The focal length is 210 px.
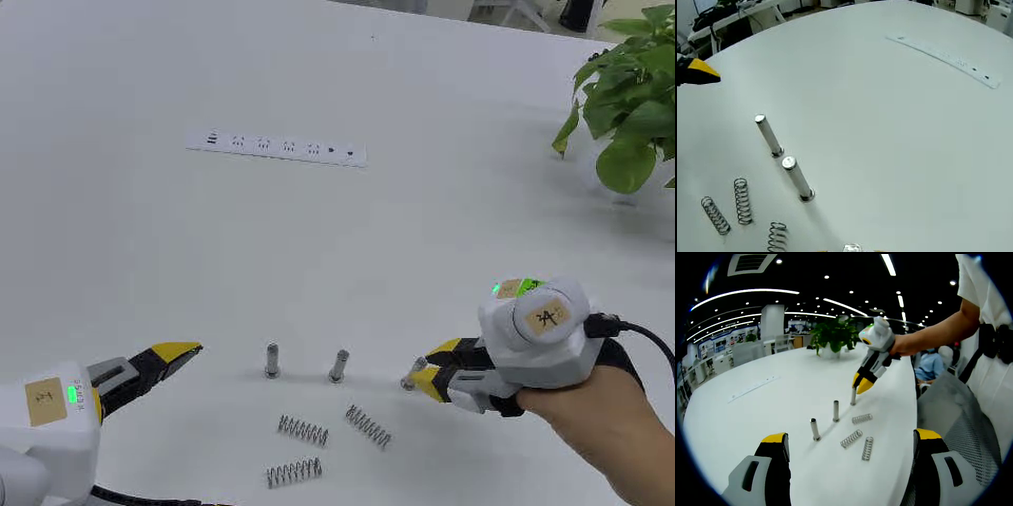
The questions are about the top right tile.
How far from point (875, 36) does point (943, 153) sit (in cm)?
39.4

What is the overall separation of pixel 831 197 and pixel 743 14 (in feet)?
7.20

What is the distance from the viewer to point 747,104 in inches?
12.95

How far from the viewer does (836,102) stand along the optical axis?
0.984 feet

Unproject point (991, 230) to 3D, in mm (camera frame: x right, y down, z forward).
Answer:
(146, 97, 143)

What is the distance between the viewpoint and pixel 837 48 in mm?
451

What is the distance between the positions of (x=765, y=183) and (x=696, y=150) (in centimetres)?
16.3

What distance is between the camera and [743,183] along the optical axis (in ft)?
0.69

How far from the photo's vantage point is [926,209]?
0.564 feet

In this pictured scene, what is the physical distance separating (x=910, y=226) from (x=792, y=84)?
29.7 cm

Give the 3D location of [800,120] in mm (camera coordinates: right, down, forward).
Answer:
(-63, -9, 281)

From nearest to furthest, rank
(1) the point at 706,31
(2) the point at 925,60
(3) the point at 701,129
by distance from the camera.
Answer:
1. (3) the point at 701,129
2. (2) the point at 925,60
3. (1) the point at 706,31

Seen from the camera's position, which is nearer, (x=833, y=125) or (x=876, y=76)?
(x=833, y=125)

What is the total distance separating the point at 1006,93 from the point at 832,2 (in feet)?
15.10

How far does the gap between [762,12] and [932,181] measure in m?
2.87

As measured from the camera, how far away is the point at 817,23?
649mm

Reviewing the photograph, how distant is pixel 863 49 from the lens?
43.7 centimetres

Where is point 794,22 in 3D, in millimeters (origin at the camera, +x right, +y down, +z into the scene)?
(-196, -410, 709)

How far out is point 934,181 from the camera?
0.19 metres

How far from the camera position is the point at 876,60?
393mm

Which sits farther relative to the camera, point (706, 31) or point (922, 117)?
point (706, 31)

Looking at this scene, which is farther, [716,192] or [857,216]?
[716,192]

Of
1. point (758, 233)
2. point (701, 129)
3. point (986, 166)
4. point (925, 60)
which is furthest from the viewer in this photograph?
point (925, 60)
